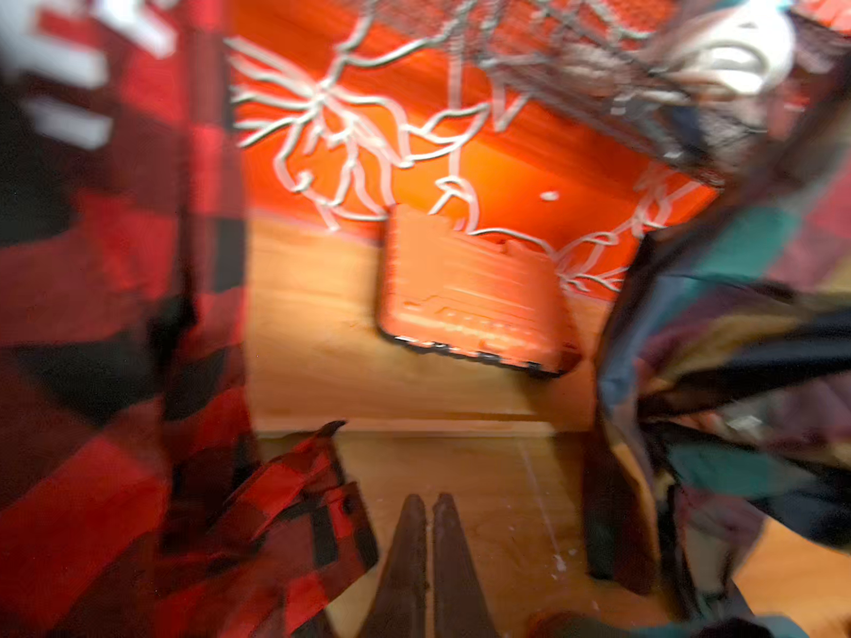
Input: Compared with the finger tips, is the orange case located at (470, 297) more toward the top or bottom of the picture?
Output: Top
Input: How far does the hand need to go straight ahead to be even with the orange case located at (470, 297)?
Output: 33.2 centimetres
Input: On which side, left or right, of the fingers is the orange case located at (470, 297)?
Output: Right
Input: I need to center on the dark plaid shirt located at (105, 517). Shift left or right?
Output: Left
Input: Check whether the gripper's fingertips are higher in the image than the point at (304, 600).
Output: Yes
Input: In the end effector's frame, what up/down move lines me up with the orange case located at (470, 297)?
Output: Down by 9.8 centimetres
